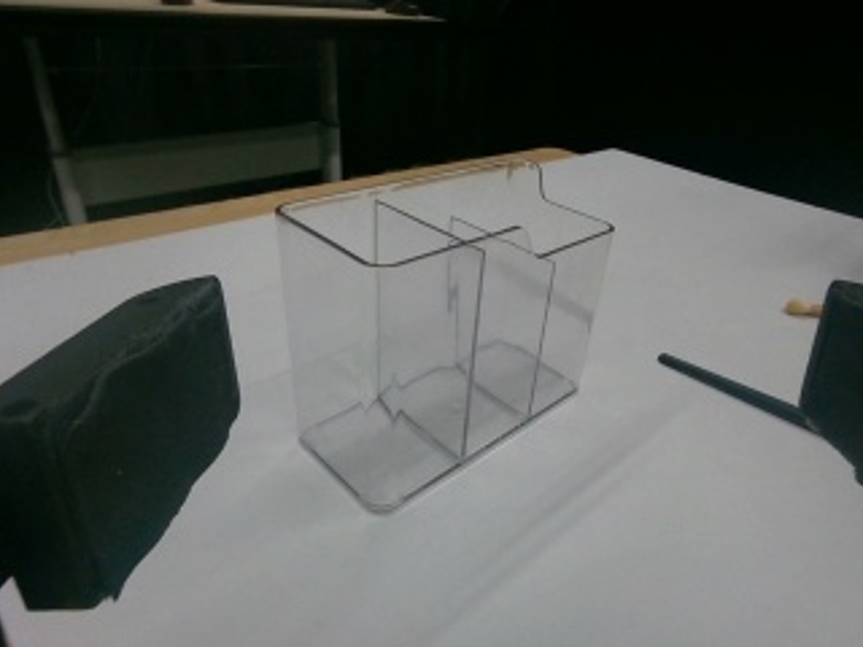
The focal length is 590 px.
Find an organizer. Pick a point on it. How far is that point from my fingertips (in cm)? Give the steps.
Where the fingertips would meet: at (532, 334), depth ≈ 11.2 cm
Organizer: at (443, 265), depth ≈ 17.8 cm
Forward = object depth - fingertip depth = 17.8 - 11.2 = 6.6 cm
Right of the fingertips ≈ -2.1 cm
Down from the fingertips ≈ -2.0 cm
Straight-line distance = sqrt(forward^2 + right^2 + down^2) = sqrt(6.6^2 + (-2.1)^2 + (-2.0)^2) = 7.2 cm
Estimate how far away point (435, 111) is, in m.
2.795
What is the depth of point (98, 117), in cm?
168.4
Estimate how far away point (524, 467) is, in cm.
24.3
